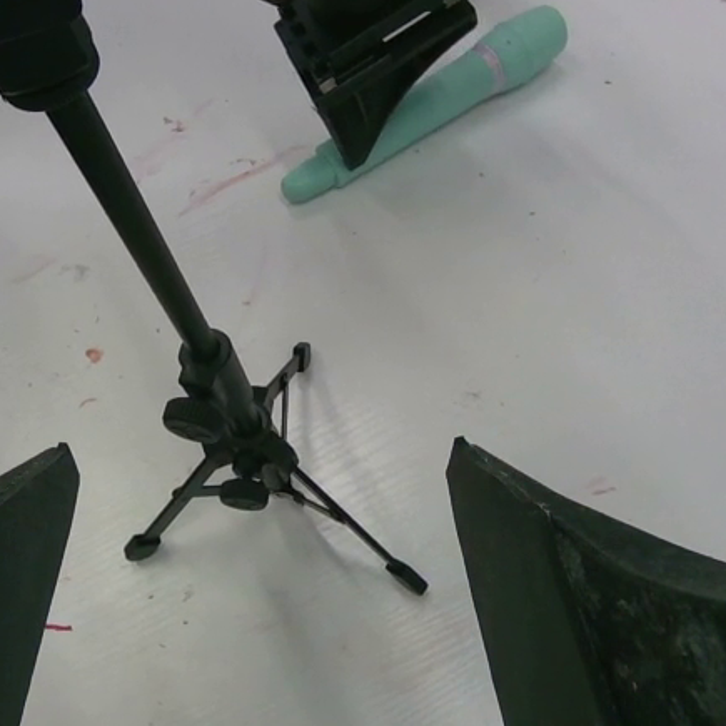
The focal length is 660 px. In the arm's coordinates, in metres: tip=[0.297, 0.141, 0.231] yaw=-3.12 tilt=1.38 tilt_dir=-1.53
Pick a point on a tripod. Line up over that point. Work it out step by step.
Tripod: pixel (222, 414)
Going straight down, the gripper lands at: (333, 616)
Gap right in the picture ≈ -0.028 m
Gap up in the picture ≈ 0.049 m
Picture right, in the arm's axes = (cos(yaw), sin(yaw)) = (cos(-3.12), sin(-3.12)) = (-1.000, -0.022)
Picture up, in the arm's axes = (-sin(yaw), cos(yaw)) = (0.022, -1.000)
Move = gap right × picture right + gap up × picture up = -0.028 × (-1.000, -0.022) + 0.049 × (0.022, -1.000) = (0.029, -0.048) m
Goal = tip + move = (0.297, 0.141) + (0.029, -0.048) = (0.326, 0.093) m
Distance to move = √(0.029² + (-0.048)²) = 0.056 m
Lined up before the move (within 0.02 m)? 0.056 ≥ 0.02, so no
